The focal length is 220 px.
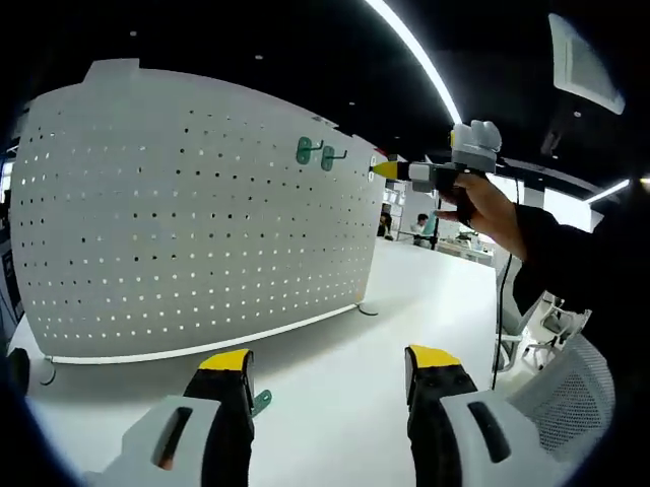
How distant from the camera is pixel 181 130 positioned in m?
0.180

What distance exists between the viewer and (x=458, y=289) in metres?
0.753

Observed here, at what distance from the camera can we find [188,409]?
47mm

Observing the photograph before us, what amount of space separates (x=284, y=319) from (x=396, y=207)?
4.618 meters

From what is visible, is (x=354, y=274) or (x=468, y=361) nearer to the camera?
(x=468, y=361)

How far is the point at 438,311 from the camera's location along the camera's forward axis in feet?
1.744

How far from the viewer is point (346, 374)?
0.923ft

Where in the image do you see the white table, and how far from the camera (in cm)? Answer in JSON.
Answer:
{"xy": [335, 380], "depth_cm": 26.5}

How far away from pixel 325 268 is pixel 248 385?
12.98 inches

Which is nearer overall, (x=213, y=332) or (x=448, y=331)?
(x=213, y=332)

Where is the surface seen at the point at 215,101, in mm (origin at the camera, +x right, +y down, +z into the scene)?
(-138, -184, 195)

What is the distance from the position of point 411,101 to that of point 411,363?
362.7 centimetres

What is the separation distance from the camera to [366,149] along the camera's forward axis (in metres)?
0.404

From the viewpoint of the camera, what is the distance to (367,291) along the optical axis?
2.072ft

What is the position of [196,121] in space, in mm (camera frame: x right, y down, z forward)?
(-156, -154, 189)

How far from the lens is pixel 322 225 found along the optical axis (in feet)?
1.228

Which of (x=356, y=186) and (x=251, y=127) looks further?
(x=356, y=186)

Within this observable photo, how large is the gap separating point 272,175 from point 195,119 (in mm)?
136
